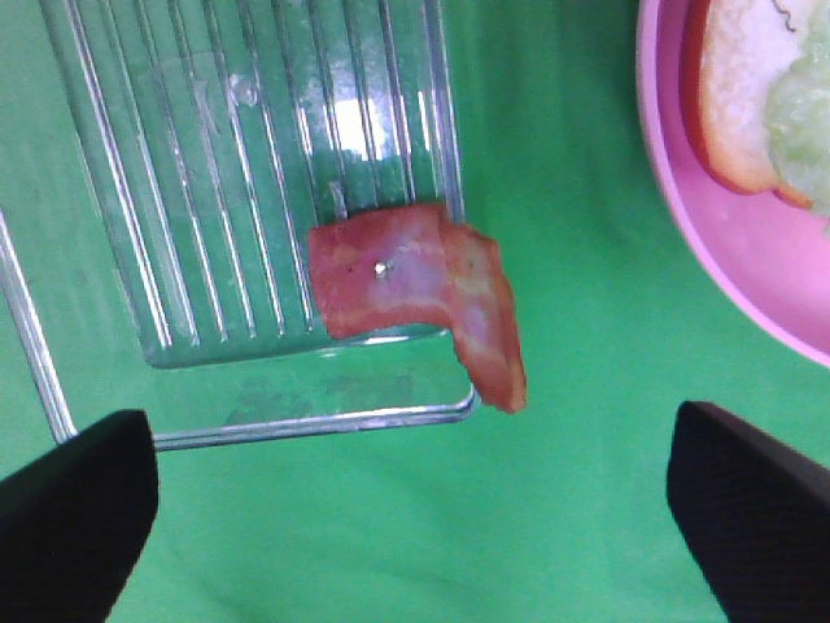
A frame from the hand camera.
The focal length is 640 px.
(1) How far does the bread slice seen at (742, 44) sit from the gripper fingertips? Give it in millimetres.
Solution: approx. 145 mm
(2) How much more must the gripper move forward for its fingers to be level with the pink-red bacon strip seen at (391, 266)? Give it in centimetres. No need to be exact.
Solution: approx. 11 cm
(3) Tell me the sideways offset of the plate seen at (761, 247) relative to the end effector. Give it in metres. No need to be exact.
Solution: 0.11 m right
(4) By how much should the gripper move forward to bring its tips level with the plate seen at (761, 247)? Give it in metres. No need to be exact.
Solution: approx. 0.09 m
